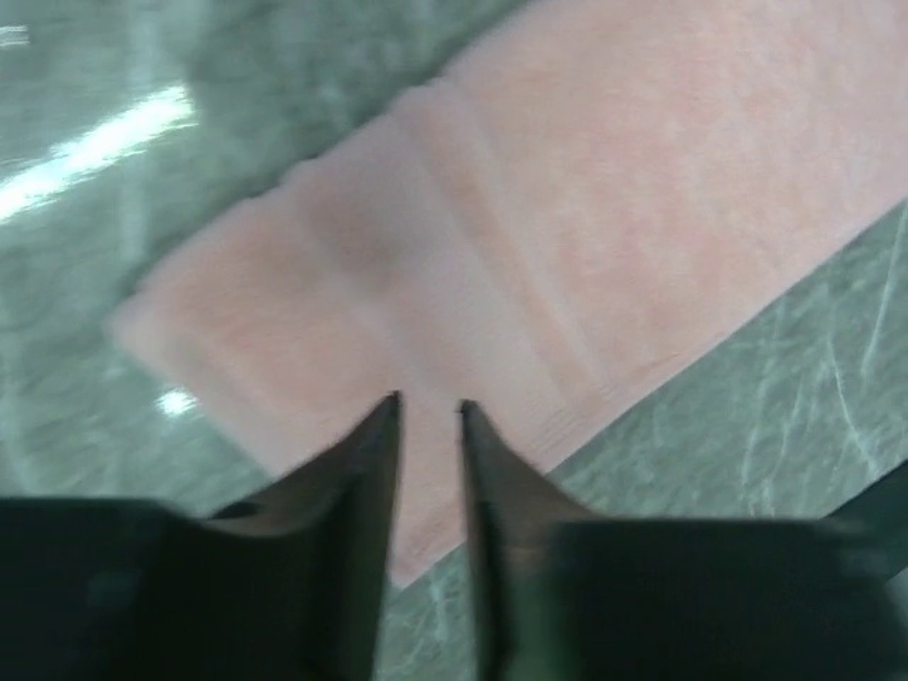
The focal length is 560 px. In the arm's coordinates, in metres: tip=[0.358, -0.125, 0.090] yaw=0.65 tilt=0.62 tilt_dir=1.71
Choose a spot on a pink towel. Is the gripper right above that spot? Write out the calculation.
Pink towel: at (572, 212)
Where the gripper would land: (373, 324)
Gap right in the image ≈ 0.082 m
Gap up in the image ≈ 0.042 m
Image right, in the arm's axes = (cos(yaw), sin(yaw)) = (cos(0.65), sin(0.65)) = (0.796, 0.605)
Image up, in the arm's axes = (-sin(yaw), cos(yaw)) = (-0.605, 0.796)
Move = gap right · image right + gap up · image up = 0.082 · (0.796, 0.605) + 0.042 · (-0.605, 0.796) = (0.040, 0.083) m
Target = tip + move = (0.358, -0.125) + (0.040, 0.083) = (0.398, -0.042) m
Distance to move = √(0.040² + 0.083²) = 0.092 m
Lined up (within 0.02 m)? 0.092 ≥ 0.02, so no
